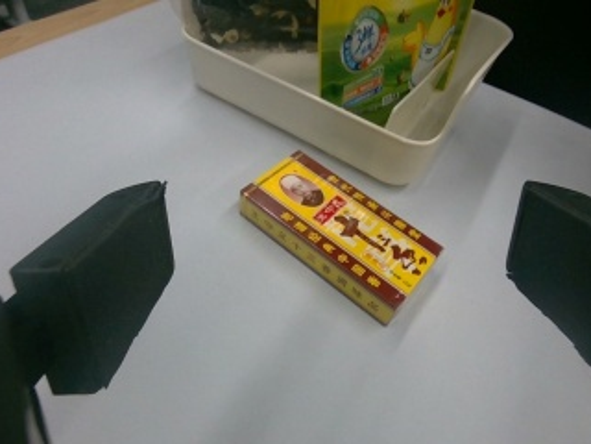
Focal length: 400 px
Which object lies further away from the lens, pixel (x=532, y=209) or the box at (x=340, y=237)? the box at (x=340, y=237)
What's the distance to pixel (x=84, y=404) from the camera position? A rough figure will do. 190 millimeters
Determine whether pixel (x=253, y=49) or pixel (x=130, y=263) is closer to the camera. pixel (x=130, y=263)
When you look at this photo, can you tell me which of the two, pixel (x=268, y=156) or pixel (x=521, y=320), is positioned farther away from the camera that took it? pixel (x=268, y=156)
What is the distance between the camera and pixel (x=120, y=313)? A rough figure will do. 74 millimeters
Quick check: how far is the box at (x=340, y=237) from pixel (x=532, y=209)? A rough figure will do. 167 millimeters
